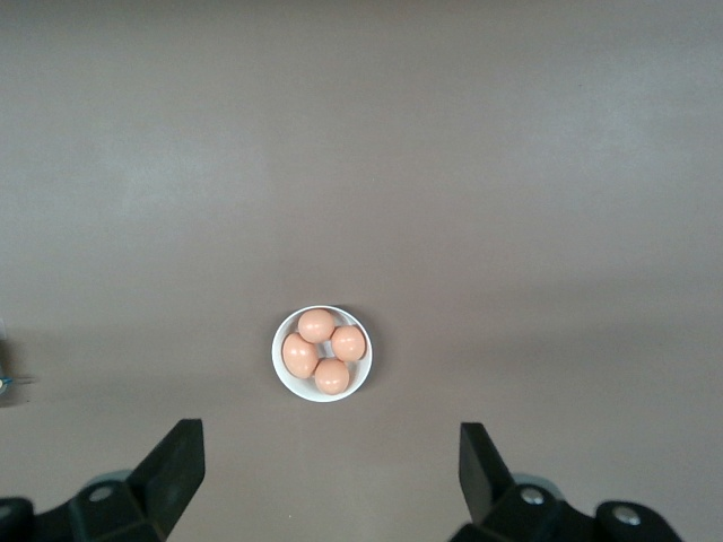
real distance the spot at (x=424, y=489) to the bowl at pixel (x=325, y=351): 24 cm.
distance the spot at (x=625, y=506) to the spot at (x=465, y=127): 48 cm.
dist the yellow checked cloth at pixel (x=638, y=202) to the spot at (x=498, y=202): Yellow checked cloth not found.
